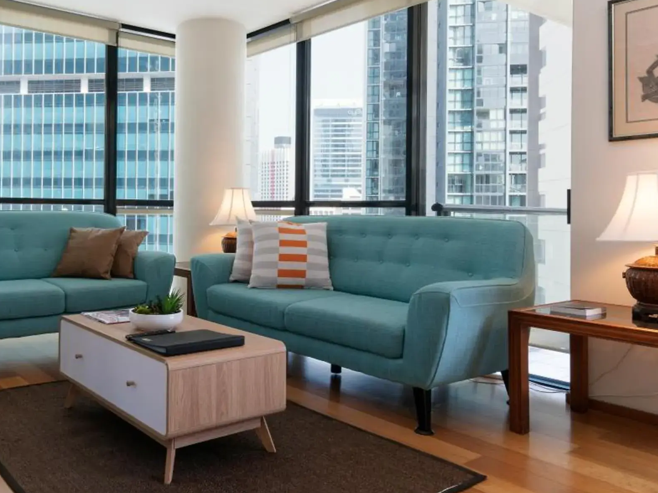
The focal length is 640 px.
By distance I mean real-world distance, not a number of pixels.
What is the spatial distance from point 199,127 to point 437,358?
2.90 m

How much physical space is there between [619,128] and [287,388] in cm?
191

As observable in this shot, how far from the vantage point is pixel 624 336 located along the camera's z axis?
7.94 feet

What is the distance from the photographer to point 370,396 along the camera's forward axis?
310cm

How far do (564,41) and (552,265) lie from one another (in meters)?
1.19

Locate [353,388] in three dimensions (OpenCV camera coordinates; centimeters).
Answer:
(11, 71, 323)

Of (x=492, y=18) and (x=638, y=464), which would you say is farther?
(x=492, y=18)

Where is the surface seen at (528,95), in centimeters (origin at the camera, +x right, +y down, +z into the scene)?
(109, -85, 380)

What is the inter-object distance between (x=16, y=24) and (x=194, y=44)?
128cm

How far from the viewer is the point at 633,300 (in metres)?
3.00

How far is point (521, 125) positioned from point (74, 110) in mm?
3208

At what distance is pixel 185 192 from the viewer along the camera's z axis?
477 centimetres

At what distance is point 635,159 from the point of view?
2982 mm

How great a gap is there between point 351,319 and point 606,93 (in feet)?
5.01

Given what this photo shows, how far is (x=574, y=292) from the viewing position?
10.5ft

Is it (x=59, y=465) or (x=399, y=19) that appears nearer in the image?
(x=59, y=465)

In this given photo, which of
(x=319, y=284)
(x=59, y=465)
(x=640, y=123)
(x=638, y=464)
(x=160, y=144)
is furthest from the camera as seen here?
(x=160, y=144)

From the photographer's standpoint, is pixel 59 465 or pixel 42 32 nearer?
pixel 59 465

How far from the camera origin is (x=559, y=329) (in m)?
2.61

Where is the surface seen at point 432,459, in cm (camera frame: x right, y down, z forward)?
(35, 75, 233)

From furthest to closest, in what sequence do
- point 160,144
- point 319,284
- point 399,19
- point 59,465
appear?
point 160,144 → point 399,19 → point 319,284 → point 59,465

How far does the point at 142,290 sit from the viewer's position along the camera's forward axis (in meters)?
3.80

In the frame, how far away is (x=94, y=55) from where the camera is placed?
4791 millimetres
